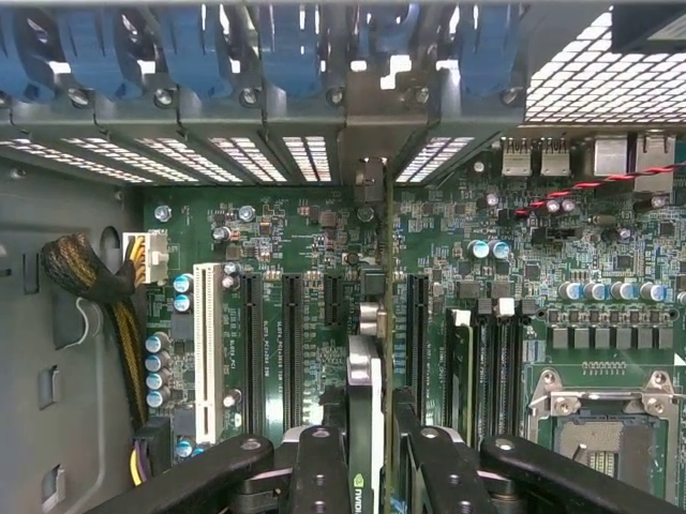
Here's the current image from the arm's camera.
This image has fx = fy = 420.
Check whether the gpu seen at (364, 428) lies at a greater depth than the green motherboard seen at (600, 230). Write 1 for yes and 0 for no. 0
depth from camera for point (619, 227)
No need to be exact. 21 cm
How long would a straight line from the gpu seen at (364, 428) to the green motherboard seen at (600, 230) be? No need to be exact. 16 cm
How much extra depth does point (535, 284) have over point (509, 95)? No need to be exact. 11 cm
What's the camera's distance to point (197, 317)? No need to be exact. 20 cm
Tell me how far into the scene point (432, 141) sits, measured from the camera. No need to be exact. 12 cm
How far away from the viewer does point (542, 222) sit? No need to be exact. 21 cm
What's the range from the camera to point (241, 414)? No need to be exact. 21 cm
